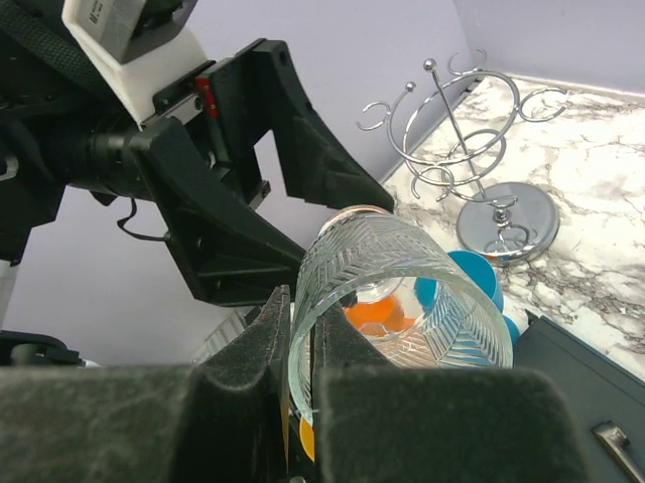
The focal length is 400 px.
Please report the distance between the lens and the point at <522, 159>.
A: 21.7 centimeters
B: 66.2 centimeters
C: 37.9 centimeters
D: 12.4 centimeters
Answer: B
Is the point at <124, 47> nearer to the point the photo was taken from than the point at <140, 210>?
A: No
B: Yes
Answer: B
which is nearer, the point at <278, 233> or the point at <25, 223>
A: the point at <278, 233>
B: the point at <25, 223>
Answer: A
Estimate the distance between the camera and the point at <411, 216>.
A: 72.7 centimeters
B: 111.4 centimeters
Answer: A
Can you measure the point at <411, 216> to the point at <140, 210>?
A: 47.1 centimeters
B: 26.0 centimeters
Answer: A
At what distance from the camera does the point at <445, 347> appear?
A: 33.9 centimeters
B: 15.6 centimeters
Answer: B
